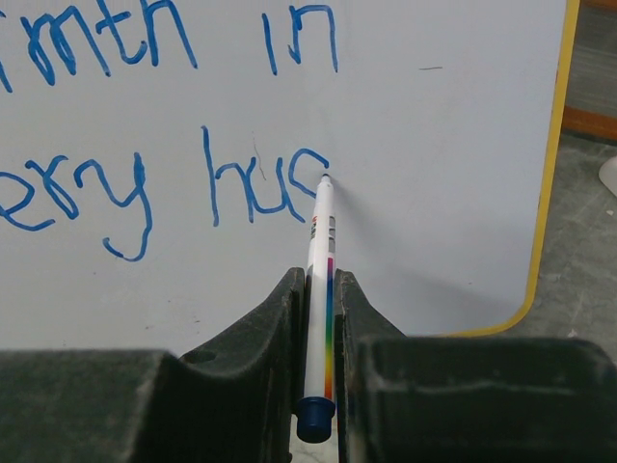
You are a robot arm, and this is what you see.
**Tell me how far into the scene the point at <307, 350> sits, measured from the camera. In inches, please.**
I'd estimate 4.5 inches.

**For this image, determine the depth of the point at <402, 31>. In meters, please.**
Its depth is about 0.176 meters.

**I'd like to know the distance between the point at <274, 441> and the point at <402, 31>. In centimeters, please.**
They're about 16.5 centimeters apart.

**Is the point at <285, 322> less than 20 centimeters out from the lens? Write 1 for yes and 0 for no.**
1

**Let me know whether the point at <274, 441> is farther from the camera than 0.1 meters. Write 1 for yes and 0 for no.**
0

